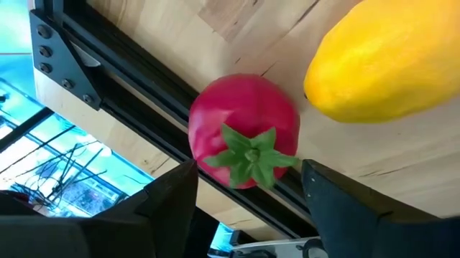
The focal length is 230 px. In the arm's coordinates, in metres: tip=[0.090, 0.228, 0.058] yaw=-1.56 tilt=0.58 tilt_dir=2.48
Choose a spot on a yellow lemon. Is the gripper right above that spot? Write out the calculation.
Yellow lemon: at (388, 65)
Spot straight below the gripper: (258, 159)
Offset right in the picture ≈ 0.039 m
Offset up in the picture ≈ 0.050 m
Picture right, in the arm's axes = (cos(yaw), sin(yaw)) = (cos(-1.56), sin(-1.56)) = (0.011, -1.000)
Picture up, in the arm's axes = (-sin(yaw), cos(yaw)) = (1.000, 0.011)
Move = offset right × picture right + offset up × picture up = 0.039 × (0.011, -1.000) + 0.050 × (1.000, 0.011) = (0.050, -0.038) m
Goal = tip + move = (0.090, 0.228) + (0.050, -0.038) = (0.140, 0.190) m
Length of the move = √(0.050² + (-0.038)²) = 0.063 m
Lined up (within 0.02 m)? 0.063 ≥ 0.02, so no
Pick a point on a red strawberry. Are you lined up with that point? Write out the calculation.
Red strawberry: at (244, 140)
Spot straight below the gripper: (258, 159)
Offset right in the picture ≈ -0.008 m
Offset up in the picture ≈ 0.008 m
Picture right, in the arm's axes = (cos(yaw), sin(yaw)) = (cos(-1.56), sin(-1.56)) = (0.011, -1.000)
Picture up, in the arm's axes = (-sin(yaw), cos(yaw)) = (1.000, 0.011)
Move = offset right × picture right + offset up × picture up = -0.008 × (0.011, -1.000) + 0.008 × (1.000, 0.011) = (0.008, 0.008) m
Goal = tip + move = (0.090, 0.228) + (0.008, 0.008) = (0.098, 0.236) m
Length of the move = √(0.008² + 0.008²) = 0.011 m
Lined up (within 0.02 m)? 0.011 < 0.02, so yes
